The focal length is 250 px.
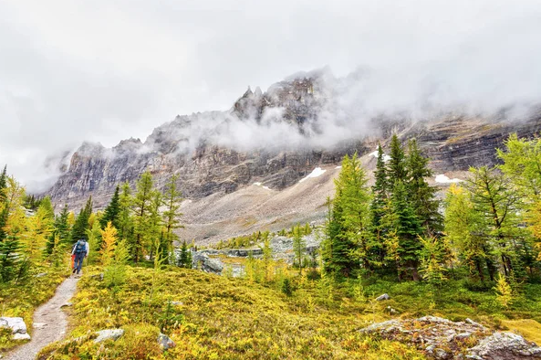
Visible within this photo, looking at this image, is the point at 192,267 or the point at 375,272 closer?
the point at 375,272

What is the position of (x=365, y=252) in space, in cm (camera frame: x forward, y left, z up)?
(2438, -922, -706)

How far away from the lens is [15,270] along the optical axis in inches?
597

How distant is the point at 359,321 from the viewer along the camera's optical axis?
15646 millimetres

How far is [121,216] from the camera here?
3561cm

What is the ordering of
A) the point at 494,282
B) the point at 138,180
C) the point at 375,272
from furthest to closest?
1. the point at 138,180
2. the point at 375,272
3. the point at 494,282

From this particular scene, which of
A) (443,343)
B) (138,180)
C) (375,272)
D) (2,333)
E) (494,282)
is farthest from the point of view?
(138,180)

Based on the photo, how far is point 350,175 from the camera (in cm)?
2731

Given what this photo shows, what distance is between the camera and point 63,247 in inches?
1421

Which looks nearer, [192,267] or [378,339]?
[378,339]

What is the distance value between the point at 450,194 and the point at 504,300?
1538cm

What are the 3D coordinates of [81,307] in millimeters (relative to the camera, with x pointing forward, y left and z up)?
(11633, 8729, -5893)

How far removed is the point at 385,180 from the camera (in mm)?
29598

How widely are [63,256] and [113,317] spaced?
2464cm

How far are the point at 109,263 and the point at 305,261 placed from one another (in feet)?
98.6

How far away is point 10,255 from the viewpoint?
607 inches

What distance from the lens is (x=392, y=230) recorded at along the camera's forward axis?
24.3 m

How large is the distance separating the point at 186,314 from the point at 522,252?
30087mm

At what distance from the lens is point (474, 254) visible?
2161 cm

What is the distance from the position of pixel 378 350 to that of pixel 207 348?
23.5 feet

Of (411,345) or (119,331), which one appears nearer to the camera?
(119,331)

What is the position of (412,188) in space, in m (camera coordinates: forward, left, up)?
(27.56, -15.65, -0.97)

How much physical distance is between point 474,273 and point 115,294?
1184 inches
